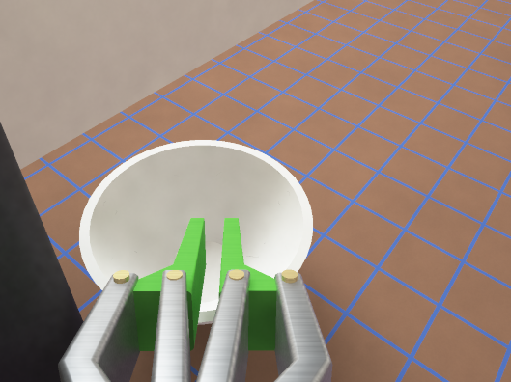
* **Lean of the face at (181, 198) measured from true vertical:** 34 deg
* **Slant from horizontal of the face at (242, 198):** 57 deg
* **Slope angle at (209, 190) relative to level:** 56 deg
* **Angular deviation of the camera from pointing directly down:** 43 deg
